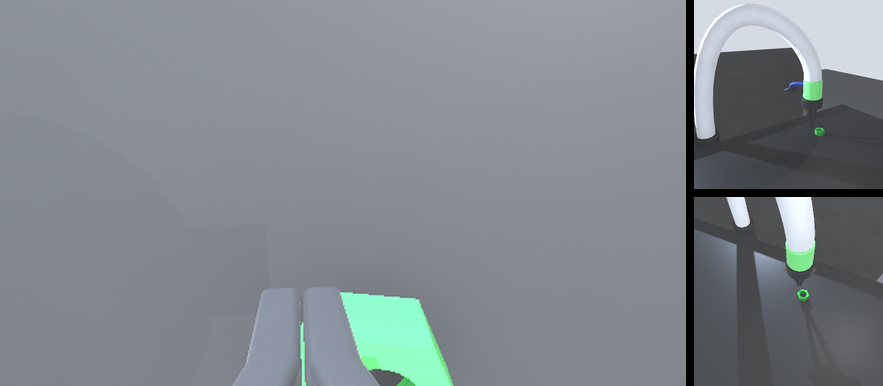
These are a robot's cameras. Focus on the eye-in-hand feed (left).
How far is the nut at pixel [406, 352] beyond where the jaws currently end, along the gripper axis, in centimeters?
1.1 centimeters
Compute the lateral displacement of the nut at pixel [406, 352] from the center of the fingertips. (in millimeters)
right: 20 millimeters
